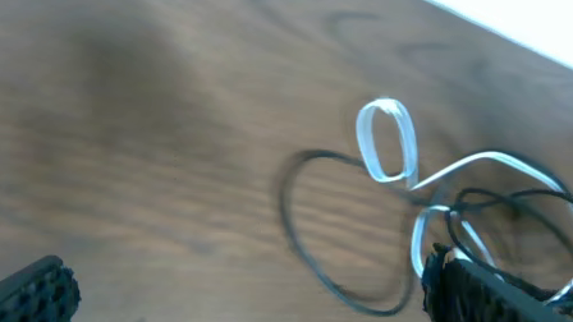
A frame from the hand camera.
The spot at pixel (503,174) is how far from the camera? Answer: The spot at pixel (503,174) sits about 521 millimetres away.
The spot at pixel (31,49) is how far from the camera? Answer: The spot at pixel (31,49) sits about 272 millimetres away.
The spot at pixel (290,61) is how far from the camera? Answer: The spot at pixel (290,61) sits about 394 millimetres away.
